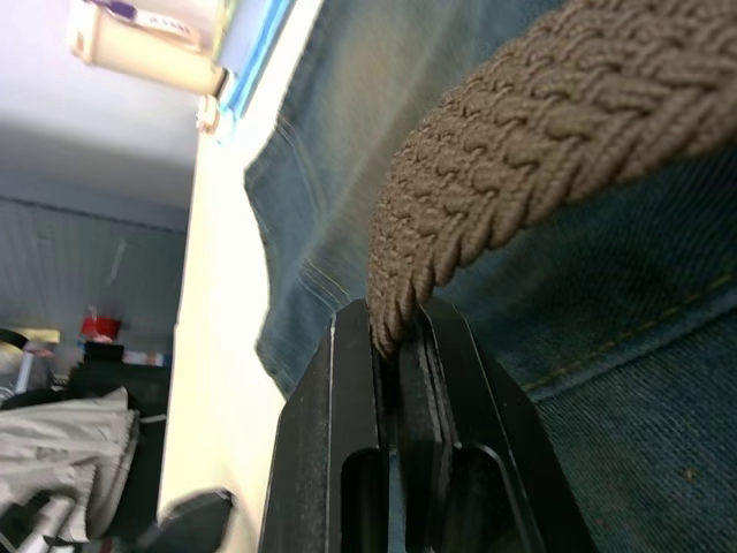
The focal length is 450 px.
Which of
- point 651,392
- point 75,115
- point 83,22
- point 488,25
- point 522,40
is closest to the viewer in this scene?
point 522,40

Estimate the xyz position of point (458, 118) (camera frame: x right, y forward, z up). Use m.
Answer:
(0.014, 0.068, 0.023)

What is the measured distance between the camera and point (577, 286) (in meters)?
0.101

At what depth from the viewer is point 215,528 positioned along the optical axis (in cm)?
25.8

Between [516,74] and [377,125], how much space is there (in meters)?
0.151

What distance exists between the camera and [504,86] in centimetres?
6.3

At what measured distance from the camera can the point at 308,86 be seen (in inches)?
12.20

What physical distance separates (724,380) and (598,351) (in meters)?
0.023

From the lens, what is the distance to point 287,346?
24.3 centimetres

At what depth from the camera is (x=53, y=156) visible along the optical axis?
0.884 meters

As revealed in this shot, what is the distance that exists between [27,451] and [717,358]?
4.032 feet

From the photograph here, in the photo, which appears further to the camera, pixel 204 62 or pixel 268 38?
pixel 204 62

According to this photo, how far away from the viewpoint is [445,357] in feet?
0.218

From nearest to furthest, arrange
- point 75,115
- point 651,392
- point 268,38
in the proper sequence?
point 651,392
point 268,38
point 75,115

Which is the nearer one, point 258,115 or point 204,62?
point 258,115

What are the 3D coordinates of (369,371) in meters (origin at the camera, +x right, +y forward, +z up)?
(0.000, 0.066, -0.015)

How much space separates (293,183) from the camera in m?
0.309

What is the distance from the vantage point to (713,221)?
80 mm

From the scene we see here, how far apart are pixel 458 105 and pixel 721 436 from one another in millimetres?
75

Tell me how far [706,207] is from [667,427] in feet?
0.141

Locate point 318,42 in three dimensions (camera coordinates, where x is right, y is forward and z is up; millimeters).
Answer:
(-32, 303, 155)

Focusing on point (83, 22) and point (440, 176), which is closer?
point (440, 176)
